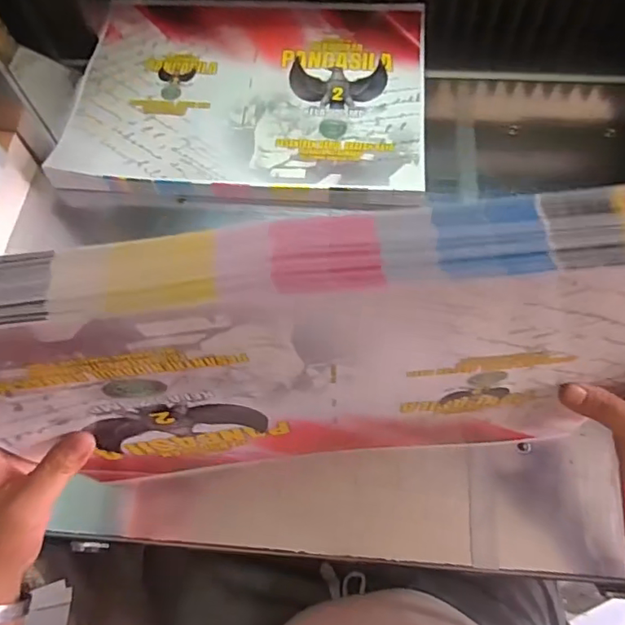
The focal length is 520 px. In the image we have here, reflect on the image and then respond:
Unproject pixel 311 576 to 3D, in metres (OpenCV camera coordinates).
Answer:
(0.000, 0.294, 0.569)

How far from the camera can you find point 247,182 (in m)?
0.617

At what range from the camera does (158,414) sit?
0.346 metres

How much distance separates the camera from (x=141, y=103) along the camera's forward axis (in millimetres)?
667

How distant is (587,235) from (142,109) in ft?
1.949

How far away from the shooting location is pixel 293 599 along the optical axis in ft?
1.820

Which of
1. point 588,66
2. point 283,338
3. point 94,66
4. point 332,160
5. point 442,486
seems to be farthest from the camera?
point 588,66

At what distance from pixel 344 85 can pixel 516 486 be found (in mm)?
508

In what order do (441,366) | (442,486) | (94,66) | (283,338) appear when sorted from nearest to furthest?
(283,338) < (441,366) < (442,486) < (94,66)

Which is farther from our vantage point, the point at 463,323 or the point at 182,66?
the point at 182,66

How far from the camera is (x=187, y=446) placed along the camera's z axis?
404 millimetres

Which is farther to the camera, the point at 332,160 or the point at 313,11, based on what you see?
the point at 313,11

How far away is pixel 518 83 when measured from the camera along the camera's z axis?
817mm

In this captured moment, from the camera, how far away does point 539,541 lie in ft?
1.479

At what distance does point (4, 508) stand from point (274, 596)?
0.325m

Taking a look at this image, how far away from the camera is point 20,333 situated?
22.8 cm

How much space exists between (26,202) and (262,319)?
1.717 ft

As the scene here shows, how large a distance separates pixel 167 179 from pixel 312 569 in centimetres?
47.9

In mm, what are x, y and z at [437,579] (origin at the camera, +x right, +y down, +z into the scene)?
(129, 277, 527)

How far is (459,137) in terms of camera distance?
2.128ft

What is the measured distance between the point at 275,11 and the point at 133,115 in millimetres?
255

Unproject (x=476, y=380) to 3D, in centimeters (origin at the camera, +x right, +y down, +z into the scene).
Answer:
(11.0, 4.6, 34.5)

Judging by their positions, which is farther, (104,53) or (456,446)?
(104,53)
